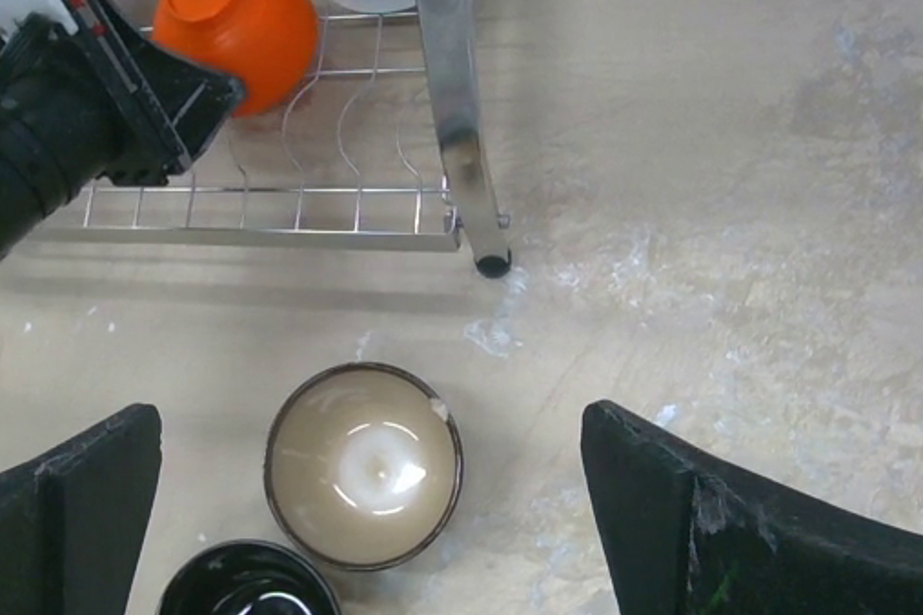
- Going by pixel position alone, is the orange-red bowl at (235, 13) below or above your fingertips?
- Above.
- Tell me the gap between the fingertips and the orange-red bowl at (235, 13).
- Approximately 13.8 inches.
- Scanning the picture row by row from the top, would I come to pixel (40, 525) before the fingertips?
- No.
